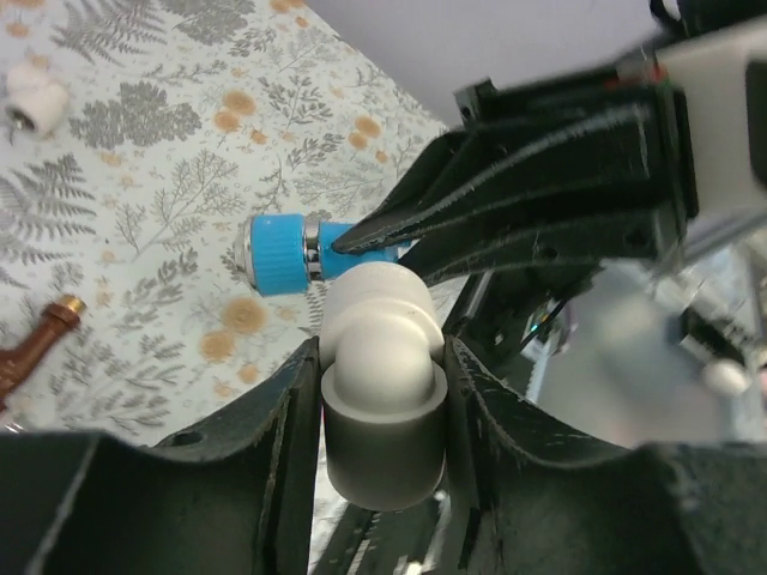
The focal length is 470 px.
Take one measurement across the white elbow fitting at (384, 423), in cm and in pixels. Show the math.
True span ≈ 7.1 cm
Opposite edges: (379, 262), (388, 510)
Span in pixels = √((388 - 379)² + (510 - 262)²) = 248 px
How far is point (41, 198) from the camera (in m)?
0.409
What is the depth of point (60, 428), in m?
0.351
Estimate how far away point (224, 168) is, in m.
0.518
